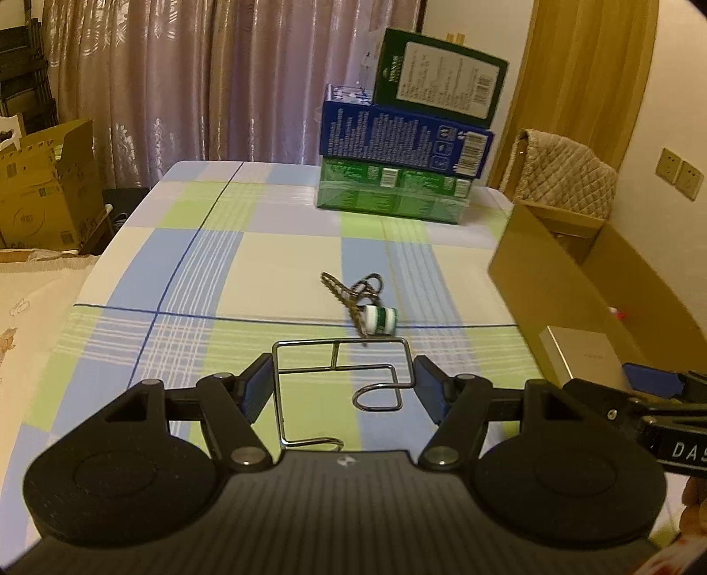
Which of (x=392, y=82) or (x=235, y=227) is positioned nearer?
(x=392, y=82)

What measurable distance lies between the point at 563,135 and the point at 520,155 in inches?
6.94

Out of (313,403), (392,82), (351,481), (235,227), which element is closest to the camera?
(351,481)

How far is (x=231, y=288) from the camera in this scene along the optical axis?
0.384 metres

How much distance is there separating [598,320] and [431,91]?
0.385 meters

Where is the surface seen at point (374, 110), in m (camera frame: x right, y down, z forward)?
(0.043, -0.252, 0.443)

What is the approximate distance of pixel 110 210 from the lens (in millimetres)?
1075

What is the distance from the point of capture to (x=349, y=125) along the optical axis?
0.457m

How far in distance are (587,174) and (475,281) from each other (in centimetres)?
60.3

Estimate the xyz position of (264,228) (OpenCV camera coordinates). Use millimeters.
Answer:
(-123, -80, 487)

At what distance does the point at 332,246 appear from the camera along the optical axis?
478mm

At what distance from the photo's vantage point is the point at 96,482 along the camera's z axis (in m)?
0.041

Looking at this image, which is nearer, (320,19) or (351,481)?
(351,481)

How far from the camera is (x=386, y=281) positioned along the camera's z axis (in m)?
0.433

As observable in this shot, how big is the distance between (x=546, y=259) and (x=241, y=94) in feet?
4.485

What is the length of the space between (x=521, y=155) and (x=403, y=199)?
1.265 ft

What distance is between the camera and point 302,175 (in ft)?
2.141

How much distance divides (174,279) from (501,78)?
55.7 cm

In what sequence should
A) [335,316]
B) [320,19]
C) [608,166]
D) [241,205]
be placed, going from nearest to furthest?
[335,316], [241,205], [608,166], [320,19]

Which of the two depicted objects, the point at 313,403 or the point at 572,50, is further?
the point at 572,50

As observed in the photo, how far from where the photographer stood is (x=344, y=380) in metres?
0.311

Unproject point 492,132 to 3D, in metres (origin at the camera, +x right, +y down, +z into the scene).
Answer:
(0.241, -0.244, 0.465)

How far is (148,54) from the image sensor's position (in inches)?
39.80
